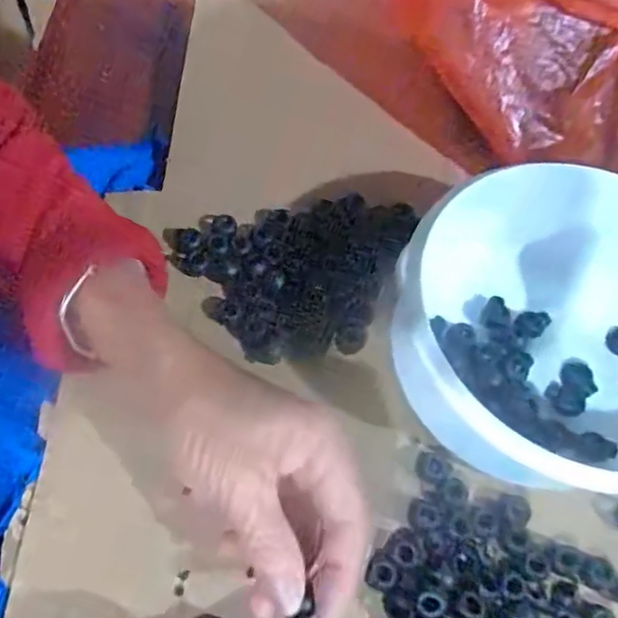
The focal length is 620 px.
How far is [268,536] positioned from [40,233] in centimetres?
18.6

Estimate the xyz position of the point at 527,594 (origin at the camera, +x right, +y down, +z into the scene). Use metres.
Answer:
(0.099, 0.136, 0.315)

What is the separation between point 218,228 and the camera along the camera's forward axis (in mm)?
367

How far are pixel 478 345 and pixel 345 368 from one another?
0.07 metres

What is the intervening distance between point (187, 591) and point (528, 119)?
1.074 feet

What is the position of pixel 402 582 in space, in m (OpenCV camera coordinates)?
(0.040, 0.129, 0.304)

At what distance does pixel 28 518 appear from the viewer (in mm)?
294

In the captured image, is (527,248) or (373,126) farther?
(373,126)

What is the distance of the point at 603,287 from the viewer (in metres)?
0.38

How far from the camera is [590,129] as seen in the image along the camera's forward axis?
393mm

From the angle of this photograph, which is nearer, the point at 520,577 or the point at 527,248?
the point at 520,577

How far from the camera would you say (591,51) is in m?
0.38

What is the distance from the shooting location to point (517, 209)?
384 mm

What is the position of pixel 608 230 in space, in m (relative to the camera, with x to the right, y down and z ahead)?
(0.157, -0.042, 0.366)

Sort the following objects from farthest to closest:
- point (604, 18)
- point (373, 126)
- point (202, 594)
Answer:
point (373, 126) > point (604, 18) > point (202, 594)

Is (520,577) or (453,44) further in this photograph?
(453,44)

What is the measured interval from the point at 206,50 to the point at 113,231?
258 millimetres

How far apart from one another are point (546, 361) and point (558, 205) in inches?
3.45

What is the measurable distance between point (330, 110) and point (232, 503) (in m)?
0.36

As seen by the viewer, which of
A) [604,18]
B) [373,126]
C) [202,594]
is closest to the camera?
[202,594]

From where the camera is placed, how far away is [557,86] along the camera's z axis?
1.267ft

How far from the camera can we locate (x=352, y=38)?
1.388 feet

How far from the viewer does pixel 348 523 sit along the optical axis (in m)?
0.26
